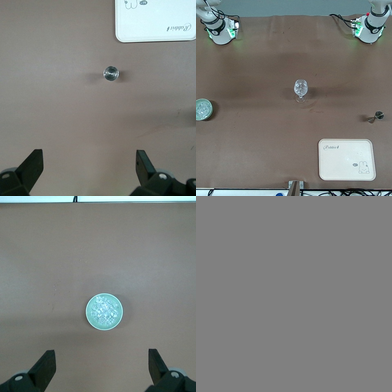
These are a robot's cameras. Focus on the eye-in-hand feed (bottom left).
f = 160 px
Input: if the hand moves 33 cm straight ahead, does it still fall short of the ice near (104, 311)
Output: yep
